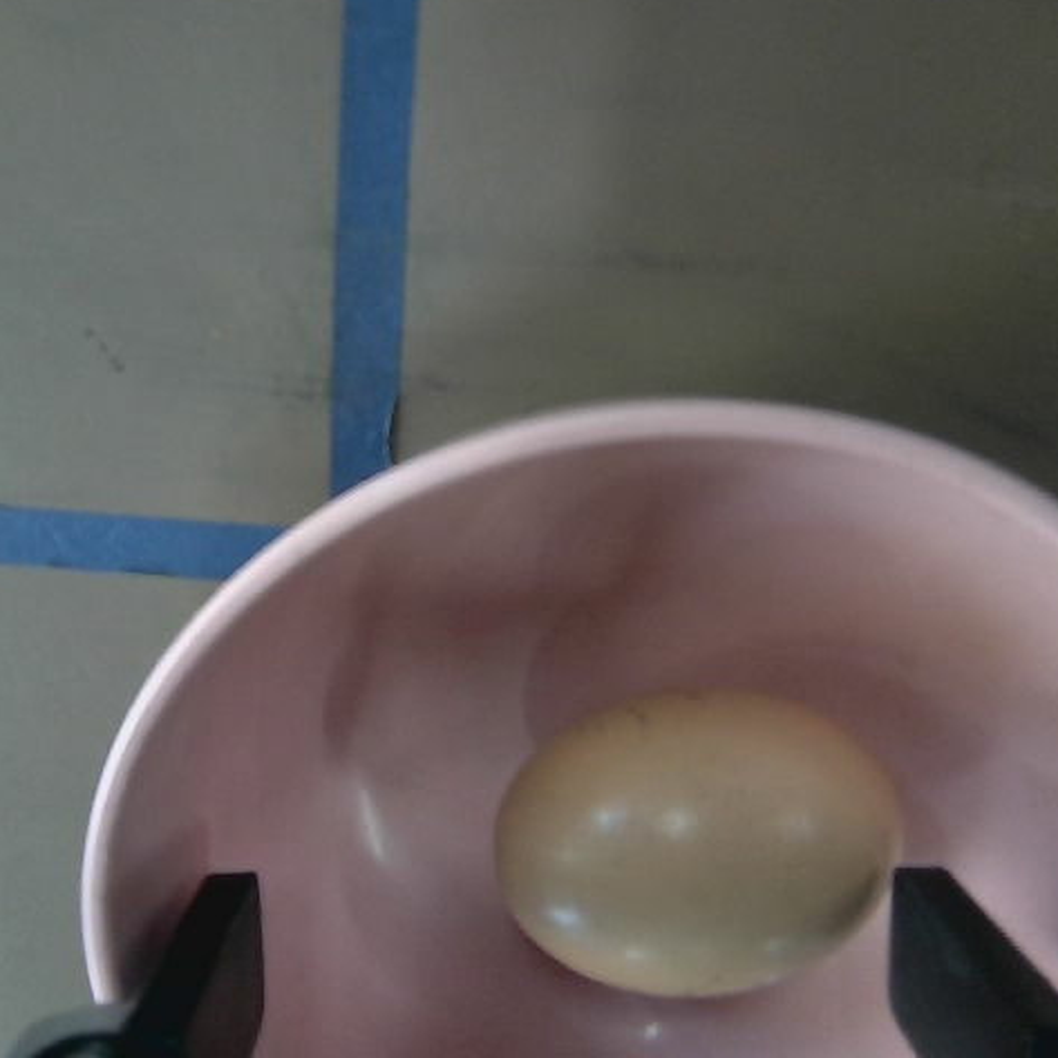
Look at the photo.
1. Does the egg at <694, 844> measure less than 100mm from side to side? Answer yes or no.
yes
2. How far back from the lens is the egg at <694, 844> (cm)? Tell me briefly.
The depth of the egg at <694, 844> is 13.1cm.
